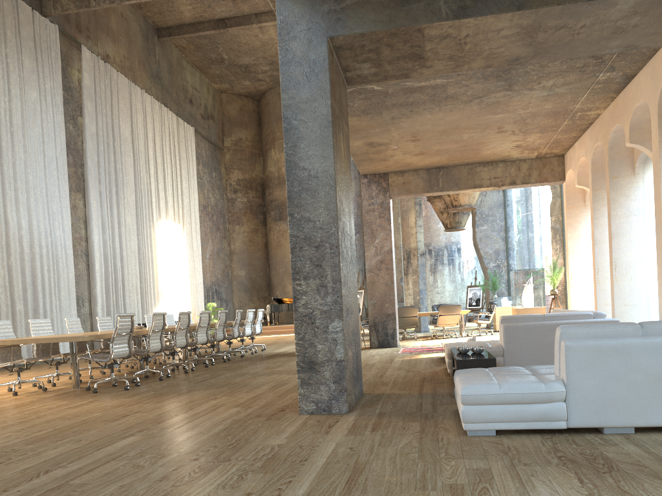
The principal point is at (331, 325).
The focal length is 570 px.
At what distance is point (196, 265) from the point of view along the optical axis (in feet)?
75.0

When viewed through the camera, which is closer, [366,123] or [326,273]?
[326,273]

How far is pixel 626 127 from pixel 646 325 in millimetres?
5639

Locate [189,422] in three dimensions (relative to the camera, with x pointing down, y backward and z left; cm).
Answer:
(85, -499, 125)

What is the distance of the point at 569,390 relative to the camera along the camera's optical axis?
3.75m

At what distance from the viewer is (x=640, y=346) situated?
3664 mm

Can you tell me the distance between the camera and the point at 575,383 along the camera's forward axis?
374 cm

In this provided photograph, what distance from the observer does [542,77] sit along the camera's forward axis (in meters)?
7.58

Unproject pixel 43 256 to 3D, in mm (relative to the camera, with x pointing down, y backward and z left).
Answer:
(-1649, -13753, 6956)

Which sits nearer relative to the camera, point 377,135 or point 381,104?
point 381,104

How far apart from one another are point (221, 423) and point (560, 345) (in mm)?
2772

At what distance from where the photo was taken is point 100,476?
337 centimetres

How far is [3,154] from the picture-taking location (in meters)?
12.6

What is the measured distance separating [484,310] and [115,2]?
1907cm

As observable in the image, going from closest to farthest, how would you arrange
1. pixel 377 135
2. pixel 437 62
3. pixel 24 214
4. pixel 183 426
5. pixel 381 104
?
pixel 183 426 < pixel 437 62 < pixel 381 104 < pixel 377 135 < pixel 24 214

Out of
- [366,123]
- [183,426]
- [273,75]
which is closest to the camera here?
[183,426]

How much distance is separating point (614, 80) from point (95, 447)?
7946 millimetres

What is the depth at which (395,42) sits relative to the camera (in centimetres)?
505

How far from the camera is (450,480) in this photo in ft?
9.65

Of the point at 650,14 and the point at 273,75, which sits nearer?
the point at 650,14

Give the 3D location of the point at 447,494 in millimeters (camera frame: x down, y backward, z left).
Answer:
(815, -2726, -560)

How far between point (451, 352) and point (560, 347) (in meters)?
2.85

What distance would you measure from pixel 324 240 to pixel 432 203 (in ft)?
56.6
